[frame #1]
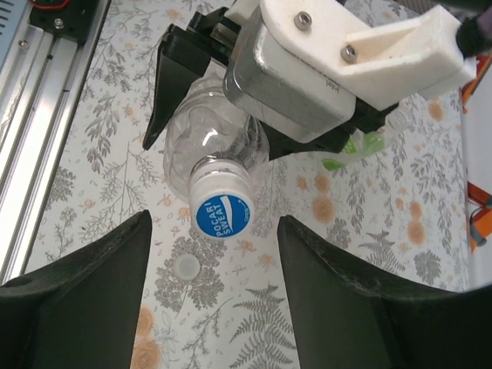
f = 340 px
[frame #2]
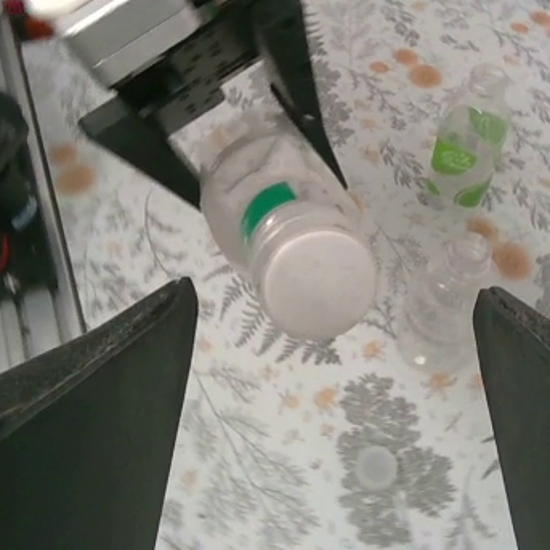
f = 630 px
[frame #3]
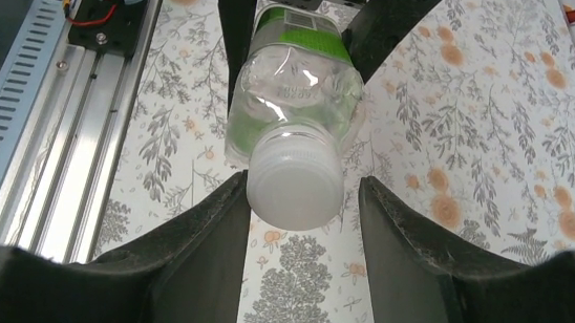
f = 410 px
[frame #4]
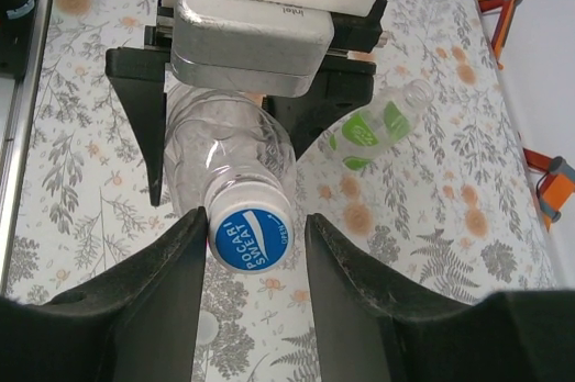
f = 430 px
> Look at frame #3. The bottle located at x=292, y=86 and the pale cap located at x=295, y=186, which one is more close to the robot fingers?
pale cap
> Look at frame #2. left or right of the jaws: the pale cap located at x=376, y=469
right
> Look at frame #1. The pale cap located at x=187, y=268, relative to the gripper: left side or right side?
left
